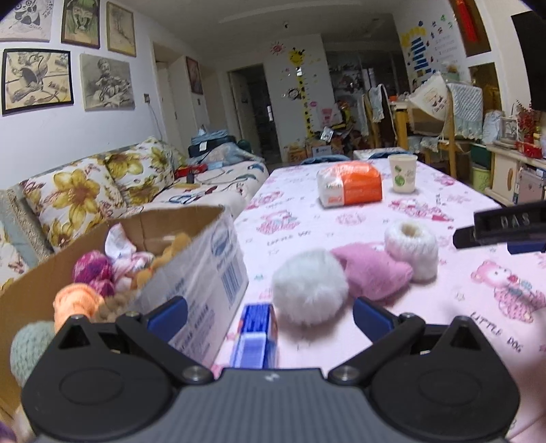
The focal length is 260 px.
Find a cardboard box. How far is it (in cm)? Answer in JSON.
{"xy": [207, 273], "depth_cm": 20.9}
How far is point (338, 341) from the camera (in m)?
0.20
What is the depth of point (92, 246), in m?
0.29
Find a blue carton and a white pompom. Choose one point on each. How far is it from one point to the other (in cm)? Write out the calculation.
Blue carton: at (255, 349), depth ≈ 14.6 cm
White pompom: at (310, 285), depth ≈ 19.9 cm
Offset in the image plane ≈ 5.1 cm
Depth offset = 19.9 - 14.6 = 5.3 cm
Total distance = √(offset in the image plane² + depth offset²) = √(5.1² + 5.3²) = 7.4 cm
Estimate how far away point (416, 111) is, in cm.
160.3
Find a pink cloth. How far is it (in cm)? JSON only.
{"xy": [376, 276], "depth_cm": 21.4}
